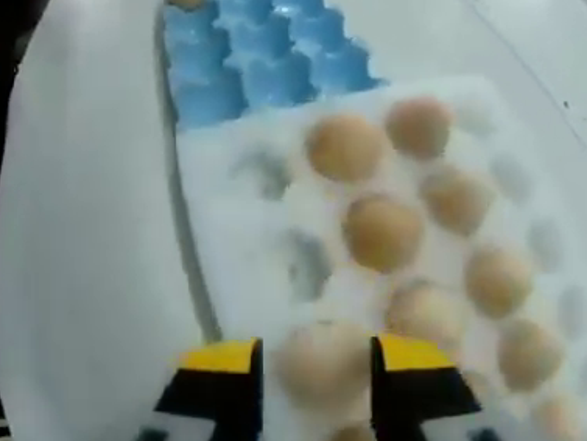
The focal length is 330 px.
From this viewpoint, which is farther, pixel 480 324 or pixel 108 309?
pixel 108 309

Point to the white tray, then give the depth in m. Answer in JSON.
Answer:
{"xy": [239, 253], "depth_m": 0.158}

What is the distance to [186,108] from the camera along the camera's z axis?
0.192 meters

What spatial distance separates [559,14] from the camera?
36.1 centimetres

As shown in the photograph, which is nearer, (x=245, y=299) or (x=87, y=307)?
(x=245, y=299)

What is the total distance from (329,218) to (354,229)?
0.55 inches

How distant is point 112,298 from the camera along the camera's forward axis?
0.175 meters

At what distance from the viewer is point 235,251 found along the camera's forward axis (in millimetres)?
158

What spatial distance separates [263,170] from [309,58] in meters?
0.093

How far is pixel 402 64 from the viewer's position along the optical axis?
0.255 m

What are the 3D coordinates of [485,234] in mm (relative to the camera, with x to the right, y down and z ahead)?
(106, 10, 161)

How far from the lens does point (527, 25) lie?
0.318 m

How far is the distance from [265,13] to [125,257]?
0.217m

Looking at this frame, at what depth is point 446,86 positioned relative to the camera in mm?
209

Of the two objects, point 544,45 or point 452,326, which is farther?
point 544,45

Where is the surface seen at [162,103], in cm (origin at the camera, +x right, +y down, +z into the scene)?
(-10.3, -8.7, 22.8)

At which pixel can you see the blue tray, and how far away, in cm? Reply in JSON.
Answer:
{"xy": [259, 58], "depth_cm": 21.3}

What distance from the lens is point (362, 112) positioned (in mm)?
189

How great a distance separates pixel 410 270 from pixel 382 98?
0.111 meters
